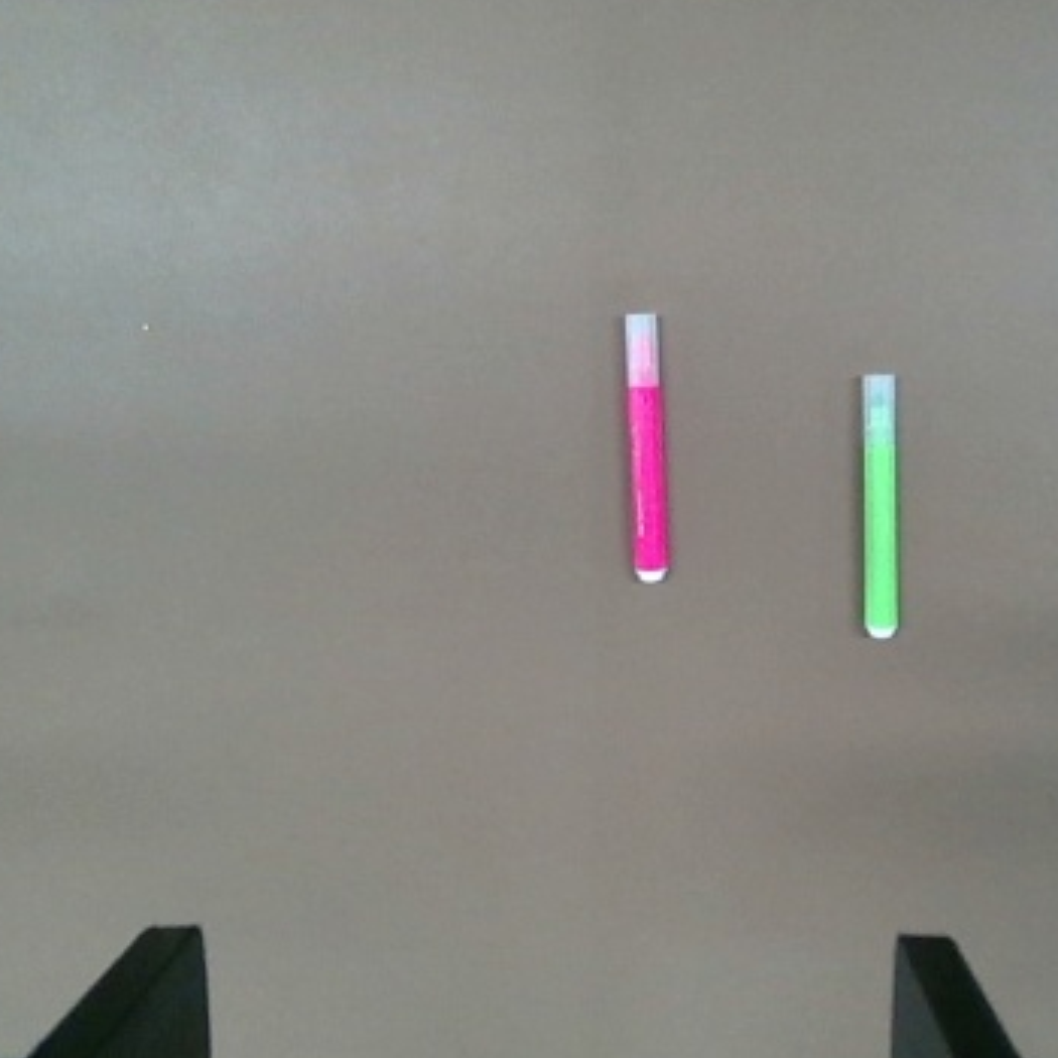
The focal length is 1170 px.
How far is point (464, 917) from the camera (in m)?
0.626
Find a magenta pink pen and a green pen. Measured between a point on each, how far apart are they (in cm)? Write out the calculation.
Magenta pink pen: at (642, 324), depth ~ 57.4 cm
Green pen: at (878, 385), depth ~ 57.8 cm
Offset across the image ~ 12.0 cm
Depth offset = 57.8 - 57.4 = 0.4 cm
Straight-line distance = sqrt(offset across the image**2 + depth offset**2) = sqrt(12.0**2 + 0.4**2) = 12.0 cm
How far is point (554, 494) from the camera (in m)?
0.593
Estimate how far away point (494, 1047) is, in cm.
63.8
